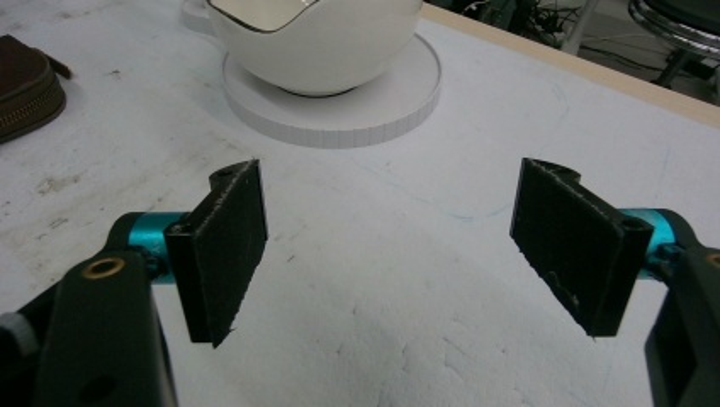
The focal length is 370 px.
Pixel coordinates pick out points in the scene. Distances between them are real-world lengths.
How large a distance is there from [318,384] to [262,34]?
172 millimetres

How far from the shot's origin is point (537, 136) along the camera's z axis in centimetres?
25.9

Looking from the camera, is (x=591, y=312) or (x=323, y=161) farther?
(x=323, y=161)

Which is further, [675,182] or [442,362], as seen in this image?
[675,182]

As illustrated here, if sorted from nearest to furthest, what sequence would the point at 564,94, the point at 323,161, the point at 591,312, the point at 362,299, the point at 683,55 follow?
the point at 591,312 < the point at 362,299 < the point at 323,161 < the point at 564,94 < the point at 683,55

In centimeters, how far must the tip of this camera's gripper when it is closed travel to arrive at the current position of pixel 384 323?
7.5

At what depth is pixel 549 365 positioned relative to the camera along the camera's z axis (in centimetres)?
16.1

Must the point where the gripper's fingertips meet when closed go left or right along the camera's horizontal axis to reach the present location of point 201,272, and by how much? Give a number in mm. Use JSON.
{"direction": "left", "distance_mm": 40}

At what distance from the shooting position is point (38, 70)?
0.237m

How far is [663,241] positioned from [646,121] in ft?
0.849

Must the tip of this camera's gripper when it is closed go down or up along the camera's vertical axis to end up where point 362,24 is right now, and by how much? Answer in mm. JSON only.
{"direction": "up", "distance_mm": 101}

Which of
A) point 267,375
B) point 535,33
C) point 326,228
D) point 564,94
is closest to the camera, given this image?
point 267,375

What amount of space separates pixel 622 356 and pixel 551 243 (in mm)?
116

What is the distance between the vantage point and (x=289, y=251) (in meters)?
0.191

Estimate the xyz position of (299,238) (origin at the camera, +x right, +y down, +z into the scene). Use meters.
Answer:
(-0.032, 0.019, 0.196)

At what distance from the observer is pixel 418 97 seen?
0.261 meters

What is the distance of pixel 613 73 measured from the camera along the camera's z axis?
334 millimetres

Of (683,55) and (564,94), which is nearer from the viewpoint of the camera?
(564,94)

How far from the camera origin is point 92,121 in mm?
247

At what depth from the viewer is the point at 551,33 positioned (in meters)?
1.686

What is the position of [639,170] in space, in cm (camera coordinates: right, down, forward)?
(18.6, -2.2, 24.3)

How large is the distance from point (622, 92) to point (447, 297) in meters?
0.258

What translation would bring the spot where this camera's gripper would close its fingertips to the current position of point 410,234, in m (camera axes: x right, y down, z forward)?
(0.019, 0.011, 0.089)

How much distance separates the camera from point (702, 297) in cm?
6.1

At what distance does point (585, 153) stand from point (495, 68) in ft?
0.359

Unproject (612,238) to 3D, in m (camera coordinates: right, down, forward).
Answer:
(0.050, 0.007, 0.073)

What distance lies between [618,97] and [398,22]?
207 mm
